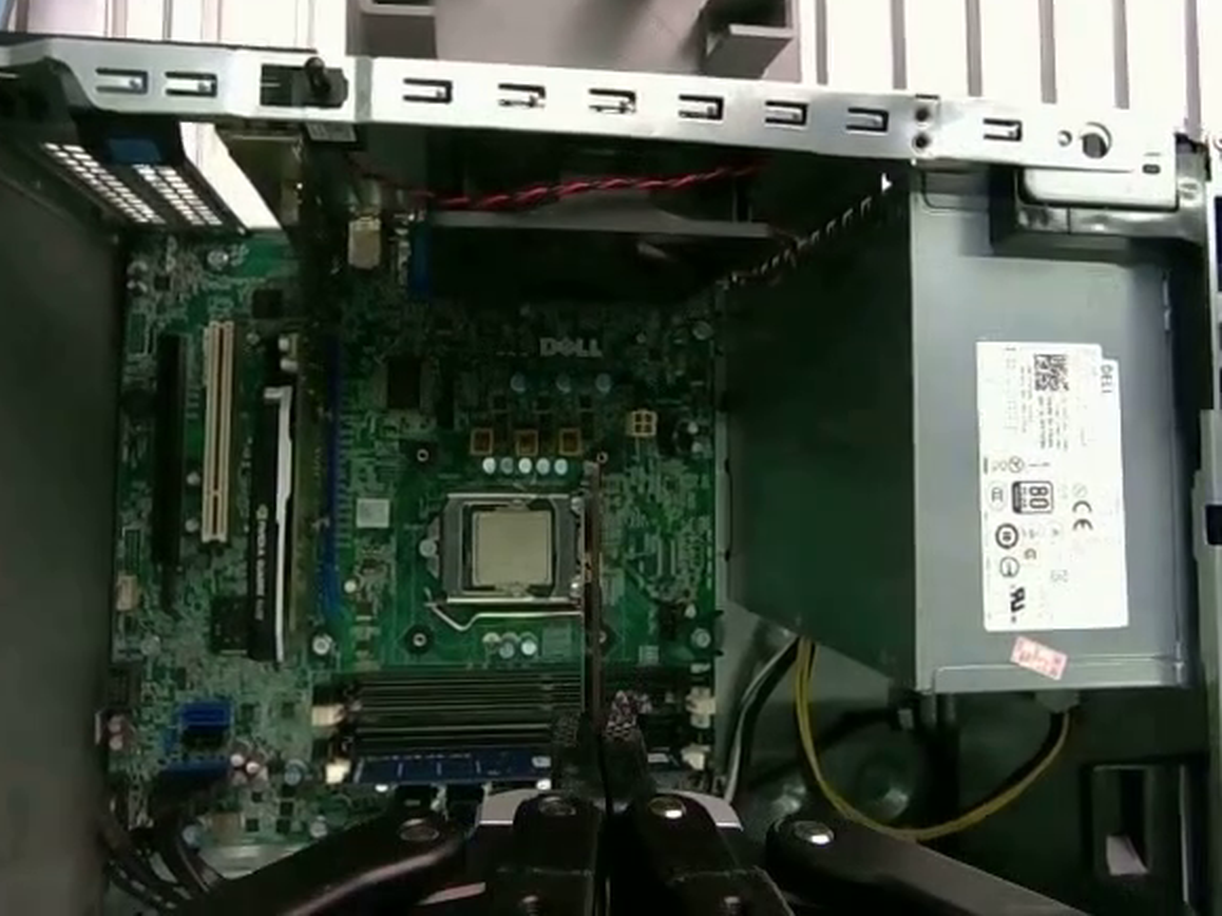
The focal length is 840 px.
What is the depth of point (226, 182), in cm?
27.7
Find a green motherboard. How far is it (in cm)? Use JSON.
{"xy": [380, 478], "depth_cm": 34.2}
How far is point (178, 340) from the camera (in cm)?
32.7
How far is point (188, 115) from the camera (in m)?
0.189
